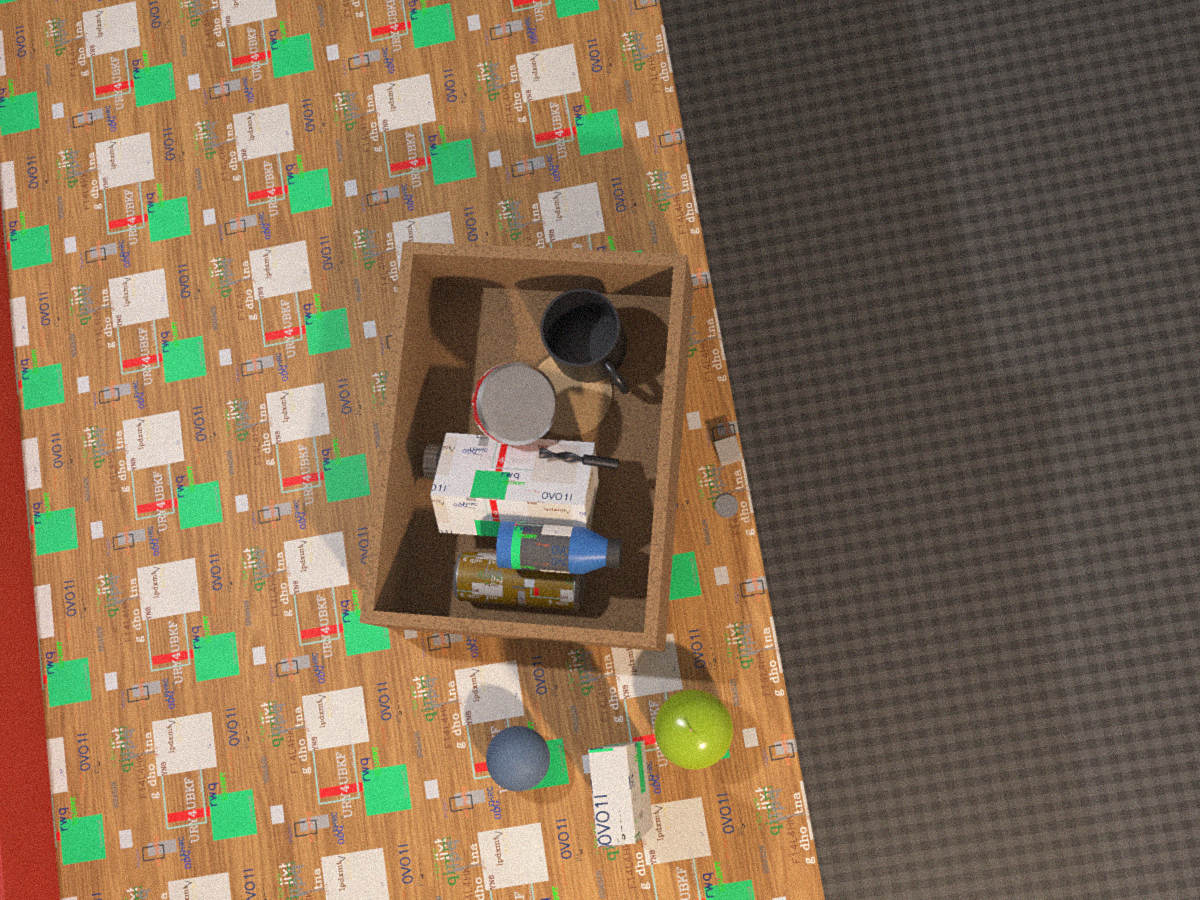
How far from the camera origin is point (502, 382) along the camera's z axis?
1449mm

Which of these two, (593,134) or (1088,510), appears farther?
(1088,510)

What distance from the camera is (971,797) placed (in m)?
2.042

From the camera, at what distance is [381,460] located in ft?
4.804

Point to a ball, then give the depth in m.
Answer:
(517, 758), 1.448 m

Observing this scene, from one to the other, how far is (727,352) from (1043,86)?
2.102ft

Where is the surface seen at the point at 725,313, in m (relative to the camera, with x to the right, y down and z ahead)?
(0.194, -0.211, 2.210)

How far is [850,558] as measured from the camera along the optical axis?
2121 millimetres

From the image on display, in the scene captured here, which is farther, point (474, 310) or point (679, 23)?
point (679, 23)

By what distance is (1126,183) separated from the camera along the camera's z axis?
216.8cm

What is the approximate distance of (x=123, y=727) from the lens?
5.158 ft

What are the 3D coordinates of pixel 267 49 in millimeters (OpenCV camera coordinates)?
(-394, -475, 1695)

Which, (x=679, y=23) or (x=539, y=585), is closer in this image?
(x=539, y=585)

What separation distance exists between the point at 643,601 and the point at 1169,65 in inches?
51.28

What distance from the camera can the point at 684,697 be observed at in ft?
4.738

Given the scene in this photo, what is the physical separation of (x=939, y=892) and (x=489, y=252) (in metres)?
1.156

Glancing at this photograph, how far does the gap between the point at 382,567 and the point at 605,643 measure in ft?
0.798

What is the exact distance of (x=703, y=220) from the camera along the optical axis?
2240 millimetres
